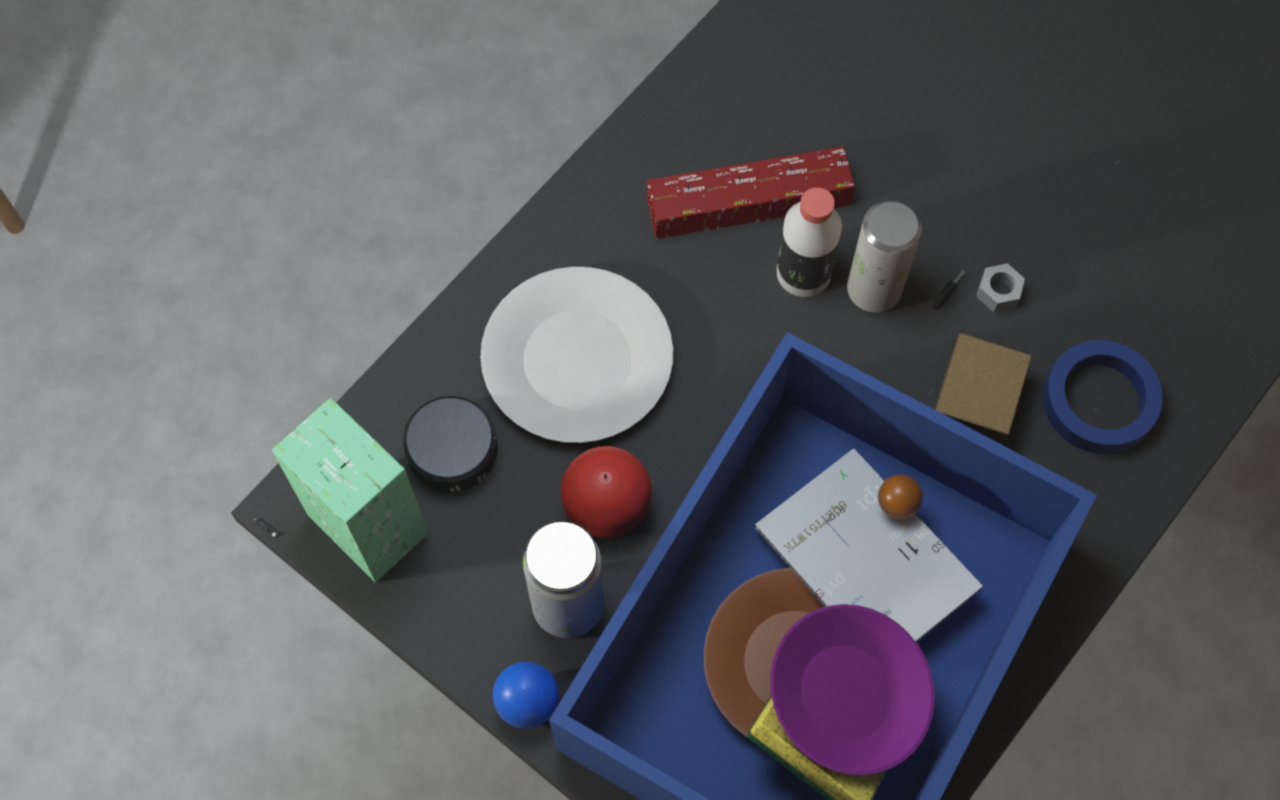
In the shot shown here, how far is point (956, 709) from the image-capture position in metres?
1.507

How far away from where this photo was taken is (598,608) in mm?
1501

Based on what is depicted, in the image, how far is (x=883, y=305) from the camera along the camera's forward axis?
1.639 metres

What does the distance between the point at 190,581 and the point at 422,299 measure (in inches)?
21.33

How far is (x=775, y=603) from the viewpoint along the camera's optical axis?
60.44 inches

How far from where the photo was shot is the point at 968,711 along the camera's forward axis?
141.1 cm

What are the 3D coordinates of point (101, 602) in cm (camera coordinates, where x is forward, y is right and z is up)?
(243.2, -76.3, -28.7)

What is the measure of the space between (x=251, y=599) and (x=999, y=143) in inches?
50.13

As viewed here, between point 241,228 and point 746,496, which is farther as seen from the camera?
point 241,228

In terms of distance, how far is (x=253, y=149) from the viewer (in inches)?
106.93

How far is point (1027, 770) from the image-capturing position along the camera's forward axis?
234.1 cm

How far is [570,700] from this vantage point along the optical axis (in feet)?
4.567

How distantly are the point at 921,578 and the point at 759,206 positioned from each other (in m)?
0.399

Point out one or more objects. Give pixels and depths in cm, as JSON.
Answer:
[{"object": "plate", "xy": [576, 354], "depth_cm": 163.7}, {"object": "jar", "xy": [564, 579], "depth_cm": 140.2}]

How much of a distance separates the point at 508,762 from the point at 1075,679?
0.794 m

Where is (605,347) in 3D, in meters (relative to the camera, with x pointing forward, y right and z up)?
(1.639, -0.033, 0.050)

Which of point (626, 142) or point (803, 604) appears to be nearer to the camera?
point (803, 604)
